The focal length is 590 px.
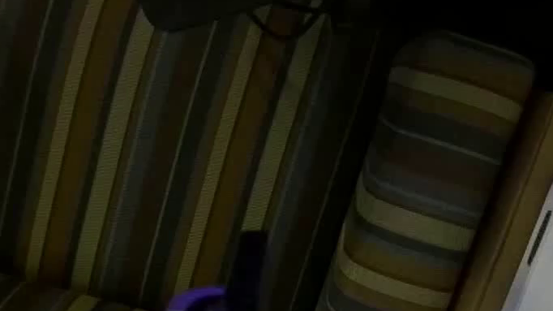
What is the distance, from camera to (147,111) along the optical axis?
832 mm

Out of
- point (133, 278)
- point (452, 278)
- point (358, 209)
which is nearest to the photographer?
point (452, 278)

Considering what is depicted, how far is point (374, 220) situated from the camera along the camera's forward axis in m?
0.630

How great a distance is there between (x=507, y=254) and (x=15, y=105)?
26.52 inches

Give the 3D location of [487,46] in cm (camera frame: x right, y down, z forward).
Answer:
(21.5, -11.0, 59.5)

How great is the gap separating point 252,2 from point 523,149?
0.311 meters

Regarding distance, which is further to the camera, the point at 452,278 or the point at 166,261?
the point at 166,261

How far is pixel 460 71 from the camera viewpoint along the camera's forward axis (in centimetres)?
58.7

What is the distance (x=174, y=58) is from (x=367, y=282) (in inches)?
15.95

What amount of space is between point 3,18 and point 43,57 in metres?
0.074

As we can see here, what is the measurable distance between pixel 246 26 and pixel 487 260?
0.433 meters

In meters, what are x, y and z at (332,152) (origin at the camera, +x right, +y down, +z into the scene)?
(0.078, -0.004, 0.809)

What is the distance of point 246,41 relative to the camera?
80.6 centimetres

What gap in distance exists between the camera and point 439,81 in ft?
1.942

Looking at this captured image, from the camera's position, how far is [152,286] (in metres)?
0.863

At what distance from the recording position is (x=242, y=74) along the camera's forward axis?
811 millimetres

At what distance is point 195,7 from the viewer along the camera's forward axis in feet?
1.616

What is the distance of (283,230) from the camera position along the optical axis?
829 millimetres

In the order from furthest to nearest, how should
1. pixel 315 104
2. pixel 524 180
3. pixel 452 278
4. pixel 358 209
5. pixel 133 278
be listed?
pixel 133 278 > pixel 315 104 > pixel 358 209 > pixel 452 278 > pixel 524 180

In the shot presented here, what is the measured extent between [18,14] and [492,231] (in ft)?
2.216

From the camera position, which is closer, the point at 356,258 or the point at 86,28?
the point at 356,258

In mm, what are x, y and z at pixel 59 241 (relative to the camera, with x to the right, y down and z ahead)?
(-307, 124, 872)

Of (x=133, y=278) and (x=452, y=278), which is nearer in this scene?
(x=452, y=278)
